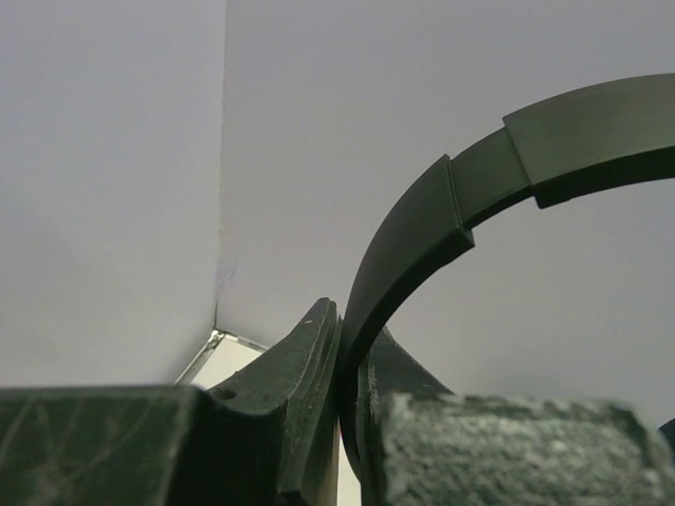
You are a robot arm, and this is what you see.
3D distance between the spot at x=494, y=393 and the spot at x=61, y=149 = 685 mm
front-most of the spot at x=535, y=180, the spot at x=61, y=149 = the spot at x=535, y=180
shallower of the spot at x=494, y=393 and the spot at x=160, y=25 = the spot at x=160, y=25
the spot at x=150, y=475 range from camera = 31 mm
